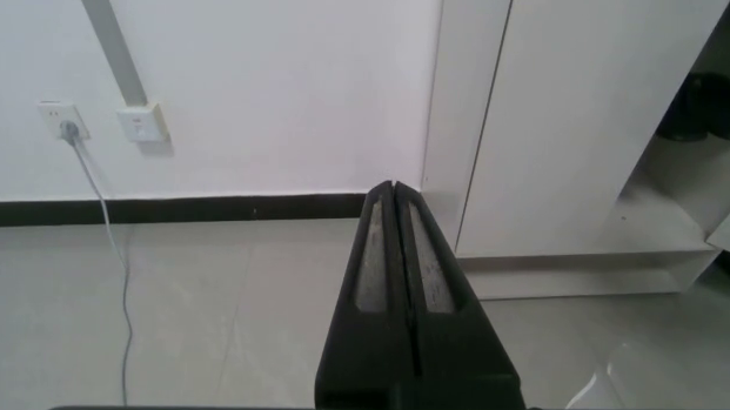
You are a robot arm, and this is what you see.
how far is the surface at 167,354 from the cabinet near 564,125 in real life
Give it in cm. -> 65.0 cm.
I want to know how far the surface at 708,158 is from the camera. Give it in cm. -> 60.6 cm.
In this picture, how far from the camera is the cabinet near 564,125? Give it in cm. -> 44.7 cm.
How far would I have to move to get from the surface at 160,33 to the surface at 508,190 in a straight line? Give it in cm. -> 55.4 cm.
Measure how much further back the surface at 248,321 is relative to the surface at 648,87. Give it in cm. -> 20.8 cm.
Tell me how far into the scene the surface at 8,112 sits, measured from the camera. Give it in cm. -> 62.6 cm.
